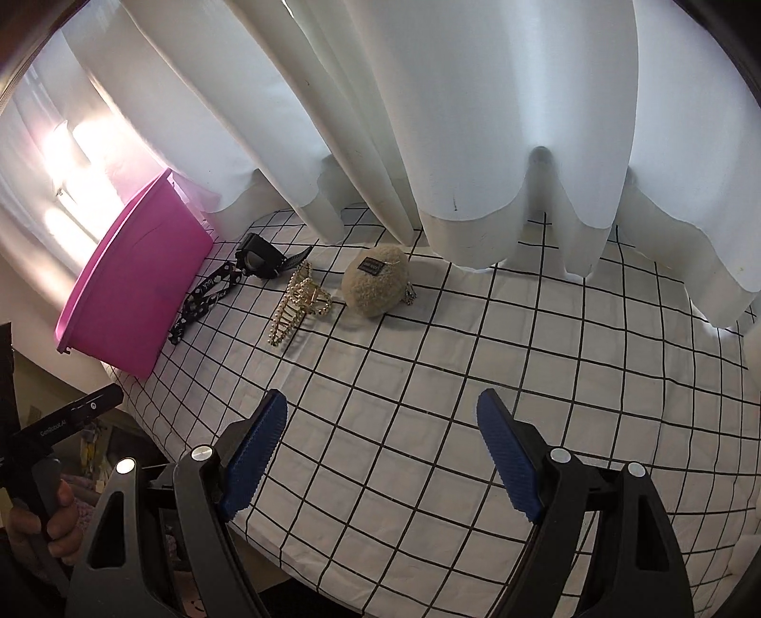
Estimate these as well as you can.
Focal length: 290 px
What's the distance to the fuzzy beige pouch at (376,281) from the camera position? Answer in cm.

I'd estimate 26 cm.

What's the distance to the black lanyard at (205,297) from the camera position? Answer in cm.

I'd estimate 41 cm.

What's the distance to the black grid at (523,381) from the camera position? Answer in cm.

I'd estimate 22 cm.

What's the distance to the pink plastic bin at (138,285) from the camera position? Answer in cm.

I'd estimate 34 cm.

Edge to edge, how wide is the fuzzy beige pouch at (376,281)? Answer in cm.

Just about 7 cm.

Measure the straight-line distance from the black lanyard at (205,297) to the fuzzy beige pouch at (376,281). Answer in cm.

Looks like 32 cm.

